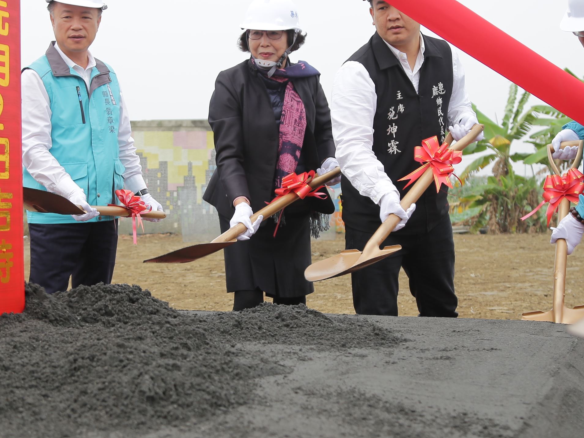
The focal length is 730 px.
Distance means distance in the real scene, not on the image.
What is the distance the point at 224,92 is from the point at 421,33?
0.92m

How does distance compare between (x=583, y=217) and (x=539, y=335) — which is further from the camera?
(x=583, y=217)

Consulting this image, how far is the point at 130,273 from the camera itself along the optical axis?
8690 mm

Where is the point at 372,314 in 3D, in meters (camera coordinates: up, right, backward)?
(-0.39, 0.33, -3.07)

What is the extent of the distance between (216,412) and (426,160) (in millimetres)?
1843

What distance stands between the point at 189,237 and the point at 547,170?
6109mm

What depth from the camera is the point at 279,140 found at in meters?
3.34

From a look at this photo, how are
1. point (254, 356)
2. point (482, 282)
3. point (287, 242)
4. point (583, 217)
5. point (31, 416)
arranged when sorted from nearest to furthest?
point (31, 416)
point (254, 356)
point (583, 217)
point (287, 242)
point (482, 282)

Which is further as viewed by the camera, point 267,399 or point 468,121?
point 468,121

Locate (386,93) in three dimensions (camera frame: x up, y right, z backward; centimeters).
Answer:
(54, 40, -312)

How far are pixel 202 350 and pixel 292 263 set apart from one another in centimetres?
155

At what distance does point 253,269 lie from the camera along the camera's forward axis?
10.9 ft

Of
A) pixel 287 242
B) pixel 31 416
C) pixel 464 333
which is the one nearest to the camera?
pixel 31 416

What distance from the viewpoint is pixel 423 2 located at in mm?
1571

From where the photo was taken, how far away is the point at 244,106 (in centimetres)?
329

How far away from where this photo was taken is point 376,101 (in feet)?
10.3

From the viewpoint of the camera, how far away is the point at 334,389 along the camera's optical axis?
151cm

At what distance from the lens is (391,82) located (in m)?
3.12

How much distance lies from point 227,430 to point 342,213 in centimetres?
189

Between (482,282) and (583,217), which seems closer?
(583,217)

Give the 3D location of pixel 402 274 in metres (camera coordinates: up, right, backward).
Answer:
(-0.59, 1.20, -8.01)

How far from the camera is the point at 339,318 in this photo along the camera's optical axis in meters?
2.29

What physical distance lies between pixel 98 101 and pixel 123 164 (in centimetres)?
39
